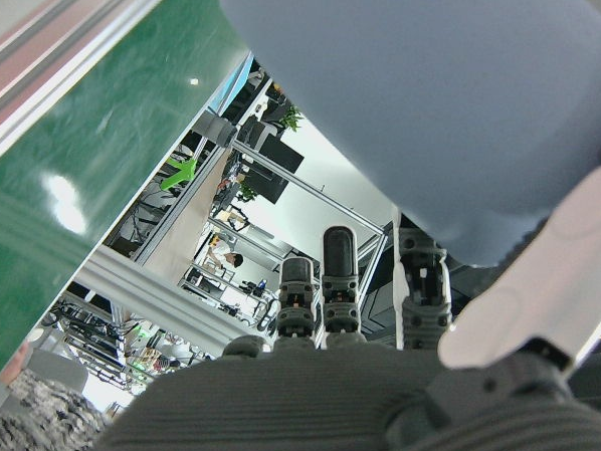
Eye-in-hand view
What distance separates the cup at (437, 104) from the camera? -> Somewhere near 202 mm.
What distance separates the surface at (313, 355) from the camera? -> Somewhere near 116 mm.
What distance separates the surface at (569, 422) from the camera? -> Somewhere near 90 mm.
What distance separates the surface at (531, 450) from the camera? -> Somewhere near 87 mm.
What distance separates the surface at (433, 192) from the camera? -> Somewhere near 229 mm.
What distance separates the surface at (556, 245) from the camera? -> Somewhere near 105 mm.
